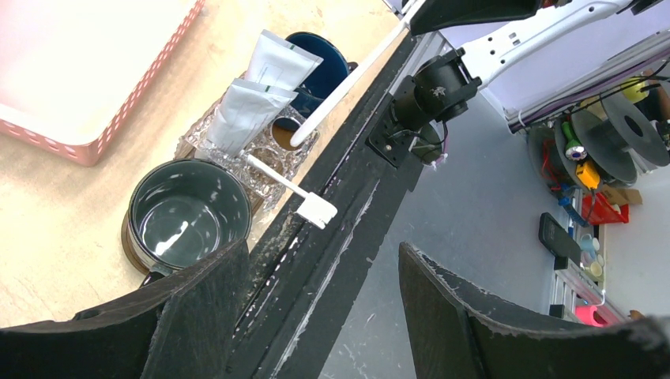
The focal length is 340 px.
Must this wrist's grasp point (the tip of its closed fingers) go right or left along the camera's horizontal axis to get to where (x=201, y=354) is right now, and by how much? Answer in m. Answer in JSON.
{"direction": "left", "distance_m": 0.032}

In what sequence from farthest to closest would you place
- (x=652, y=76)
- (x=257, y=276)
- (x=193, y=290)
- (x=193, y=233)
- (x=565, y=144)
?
(x=565, y=144), (x=652, y=76), (x=257, y=276), (x=193, y=233), (x=193, y=290)

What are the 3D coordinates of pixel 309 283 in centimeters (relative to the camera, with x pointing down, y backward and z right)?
(11.3, -41.6, -3.7)

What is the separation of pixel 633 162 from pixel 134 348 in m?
0.99

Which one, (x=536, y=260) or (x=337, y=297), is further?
(x=536, y=260)

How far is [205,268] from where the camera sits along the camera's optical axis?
0.11 metres

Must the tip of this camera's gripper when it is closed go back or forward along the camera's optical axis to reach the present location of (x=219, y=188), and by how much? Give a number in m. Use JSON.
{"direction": "forward", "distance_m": 0.150}

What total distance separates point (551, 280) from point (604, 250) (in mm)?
2286

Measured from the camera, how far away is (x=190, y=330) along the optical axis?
8.9 centimetres

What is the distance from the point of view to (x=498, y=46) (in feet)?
1.46

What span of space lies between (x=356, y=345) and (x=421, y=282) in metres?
0.35

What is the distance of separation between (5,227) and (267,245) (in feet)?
0.77

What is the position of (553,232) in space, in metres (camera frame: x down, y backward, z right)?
(0.088, -0.719, 0.455)

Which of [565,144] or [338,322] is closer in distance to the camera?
[338,322]

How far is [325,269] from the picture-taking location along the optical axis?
16.98 inches

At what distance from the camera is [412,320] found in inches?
4.65

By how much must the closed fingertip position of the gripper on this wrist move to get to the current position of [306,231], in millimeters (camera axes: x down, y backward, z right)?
(27, -288, -35)

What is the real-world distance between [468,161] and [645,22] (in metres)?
0.36

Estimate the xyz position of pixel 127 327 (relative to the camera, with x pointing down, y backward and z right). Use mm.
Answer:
(25, -63, -40)

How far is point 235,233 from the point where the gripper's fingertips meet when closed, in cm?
17.4

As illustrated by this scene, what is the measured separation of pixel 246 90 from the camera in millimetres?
238

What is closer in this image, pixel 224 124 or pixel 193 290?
pixel 193 290

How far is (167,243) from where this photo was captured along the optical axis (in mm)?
319

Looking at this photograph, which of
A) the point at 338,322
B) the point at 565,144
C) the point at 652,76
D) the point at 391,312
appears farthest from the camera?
the point at 565,144

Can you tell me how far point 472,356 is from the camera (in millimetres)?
66

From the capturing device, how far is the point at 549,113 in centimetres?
74.0

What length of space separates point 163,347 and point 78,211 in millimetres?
318
